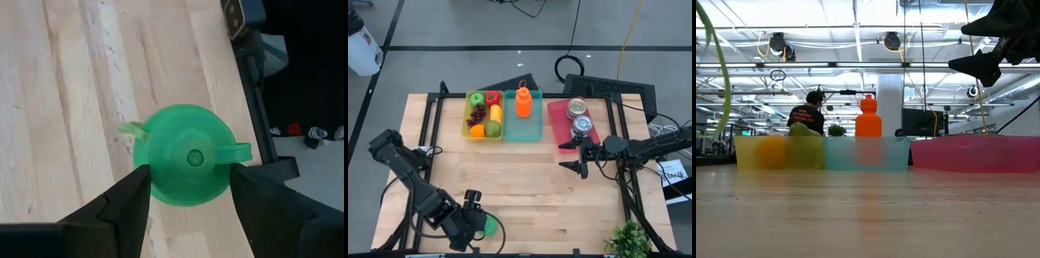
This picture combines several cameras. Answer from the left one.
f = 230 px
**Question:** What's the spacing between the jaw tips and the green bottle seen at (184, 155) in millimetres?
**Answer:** 12

